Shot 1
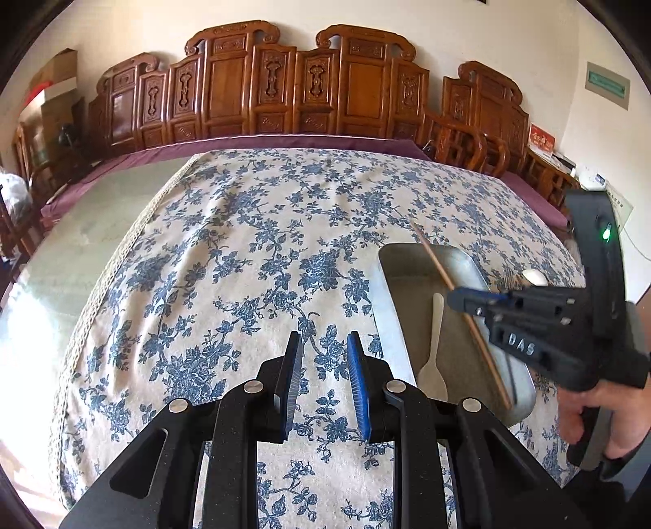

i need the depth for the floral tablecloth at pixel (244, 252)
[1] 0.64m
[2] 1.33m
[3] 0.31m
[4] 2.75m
[3]
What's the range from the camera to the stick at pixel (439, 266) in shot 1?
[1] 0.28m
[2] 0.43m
[1]
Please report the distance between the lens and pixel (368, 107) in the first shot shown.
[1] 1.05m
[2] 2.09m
[1]
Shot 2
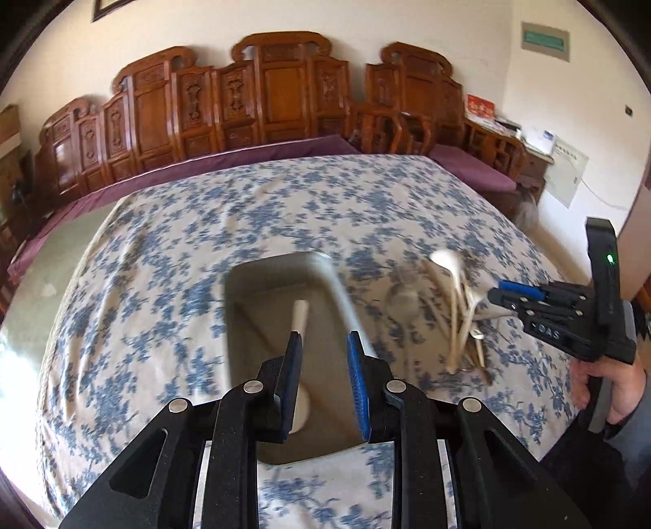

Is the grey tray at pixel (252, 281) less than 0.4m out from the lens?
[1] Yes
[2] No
[1]
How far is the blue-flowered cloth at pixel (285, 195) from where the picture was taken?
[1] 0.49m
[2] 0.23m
[1]
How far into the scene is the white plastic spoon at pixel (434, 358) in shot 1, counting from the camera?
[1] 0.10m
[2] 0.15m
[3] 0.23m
[3]
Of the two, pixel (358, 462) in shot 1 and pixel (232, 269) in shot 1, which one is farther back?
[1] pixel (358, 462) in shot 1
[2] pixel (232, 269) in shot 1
[2]
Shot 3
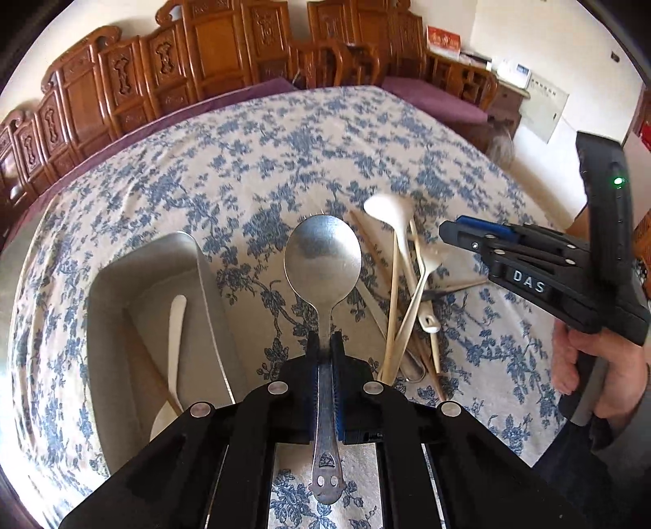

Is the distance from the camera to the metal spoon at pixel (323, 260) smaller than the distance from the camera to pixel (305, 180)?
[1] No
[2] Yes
[2]
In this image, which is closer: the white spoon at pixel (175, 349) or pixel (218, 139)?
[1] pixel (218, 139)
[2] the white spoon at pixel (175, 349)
[2]
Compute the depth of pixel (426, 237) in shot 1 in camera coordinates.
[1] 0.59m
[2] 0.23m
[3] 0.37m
[3]
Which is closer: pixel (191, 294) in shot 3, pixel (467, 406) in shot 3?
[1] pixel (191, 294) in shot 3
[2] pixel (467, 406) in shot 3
[2]
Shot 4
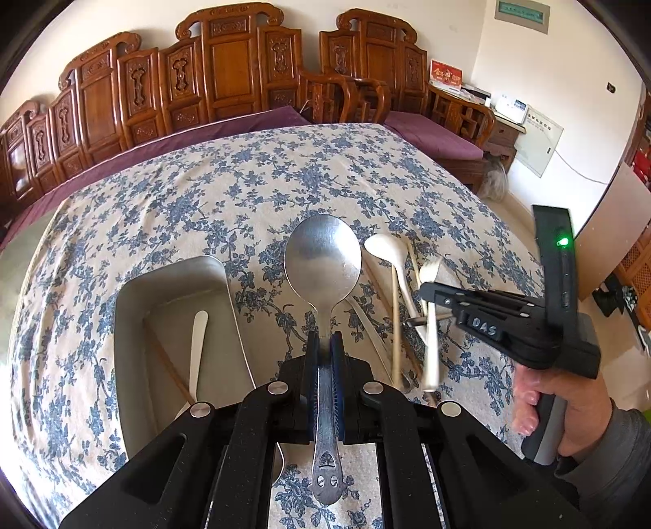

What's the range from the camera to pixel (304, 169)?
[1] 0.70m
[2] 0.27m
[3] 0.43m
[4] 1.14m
[3]
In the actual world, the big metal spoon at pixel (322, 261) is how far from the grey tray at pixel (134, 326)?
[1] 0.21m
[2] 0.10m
[1]
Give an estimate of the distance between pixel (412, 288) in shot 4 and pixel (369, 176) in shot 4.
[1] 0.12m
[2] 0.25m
[2]
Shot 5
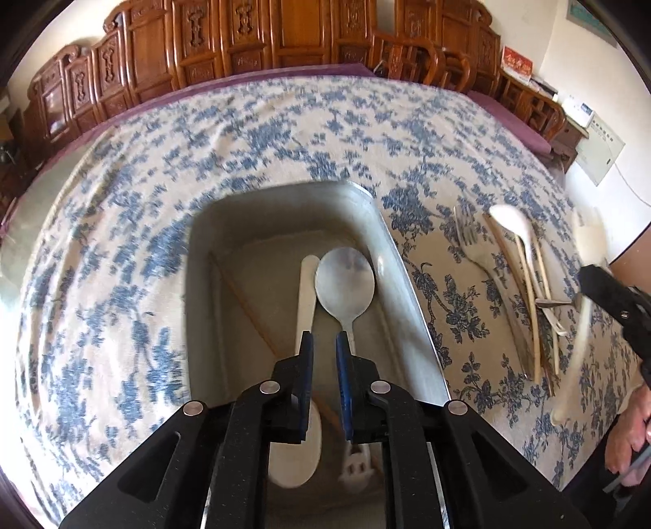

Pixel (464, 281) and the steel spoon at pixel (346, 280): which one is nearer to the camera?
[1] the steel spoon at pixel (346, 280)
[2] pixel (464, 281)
[1]
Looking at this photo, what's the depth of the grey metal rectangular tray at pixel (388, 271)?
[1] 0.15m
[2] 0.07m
[1]
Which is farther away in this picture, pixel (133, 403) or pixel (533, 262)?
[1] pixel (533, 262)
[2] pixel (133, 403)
[1]
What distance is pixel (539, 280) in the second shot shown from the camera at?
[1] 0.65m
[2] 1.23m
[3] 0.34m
[3]
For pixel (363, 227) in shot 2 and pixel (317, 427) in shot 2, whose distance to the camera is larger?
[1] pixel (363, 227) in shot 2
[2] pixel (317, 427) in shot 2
[1]
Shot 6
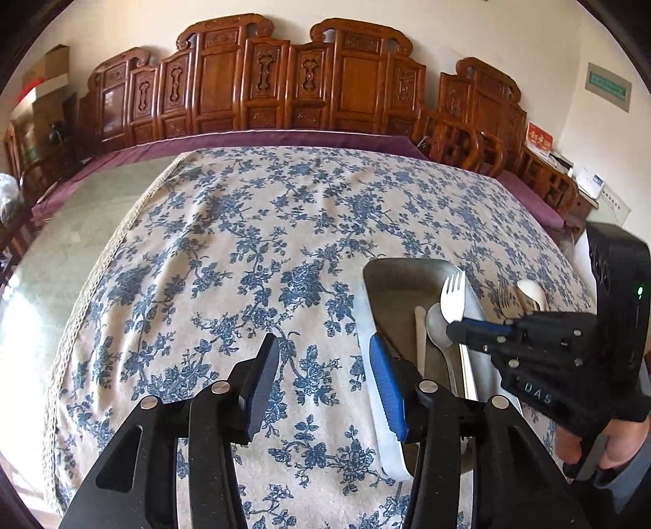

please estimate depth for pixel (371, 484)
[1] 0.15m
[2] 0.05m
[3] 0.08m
[1]
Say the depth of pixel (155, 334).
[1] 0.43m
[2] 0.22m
[2]
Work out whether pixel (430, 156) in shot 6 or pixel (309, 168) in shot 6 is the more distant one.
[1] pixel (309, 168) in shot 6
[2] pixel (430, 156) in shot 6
[2]
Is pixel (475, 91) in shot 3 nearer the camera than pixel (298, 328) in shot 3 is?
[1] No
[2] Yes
[1]
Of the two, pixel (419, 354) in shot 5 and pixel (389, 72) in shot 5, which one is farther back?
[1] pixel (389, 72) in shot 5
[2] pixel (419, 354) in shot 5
[1]
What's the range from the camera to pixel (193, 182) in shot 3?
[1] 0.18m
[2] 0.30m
[2]
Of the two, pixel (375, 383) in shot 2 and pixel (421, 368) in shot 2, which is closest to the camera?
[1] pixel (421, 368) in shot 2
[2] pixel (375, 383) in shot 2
[2]
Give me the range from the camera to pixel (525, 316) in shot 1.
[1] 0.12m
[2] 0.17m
[1]
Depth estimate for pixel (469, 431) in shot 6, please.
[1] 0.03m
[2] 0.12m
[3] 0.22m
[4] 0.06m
[4]
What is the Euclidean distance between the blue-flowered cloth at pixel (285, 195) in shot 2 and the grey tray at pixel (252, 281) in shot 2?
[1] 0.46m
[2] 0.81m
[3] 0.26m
[3]
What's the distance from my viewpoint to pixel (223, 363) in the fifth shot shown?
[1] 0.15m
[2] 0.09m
[1]
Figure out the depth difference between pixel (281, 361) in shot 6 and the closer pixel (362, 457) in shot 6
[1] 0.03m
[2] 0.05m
[2]
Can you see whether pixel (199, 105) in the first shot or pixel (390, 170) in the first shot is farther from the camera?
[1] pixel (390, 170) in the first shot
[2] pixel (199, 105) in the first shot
[2]
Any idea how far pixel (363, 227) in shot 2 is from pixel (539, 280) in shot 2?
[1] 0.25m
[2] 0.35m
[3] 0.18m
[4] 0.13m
[2]
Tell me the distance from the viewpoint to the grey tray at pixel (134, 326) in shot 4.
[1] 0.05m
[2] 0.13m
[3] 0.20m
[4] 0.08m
[3]
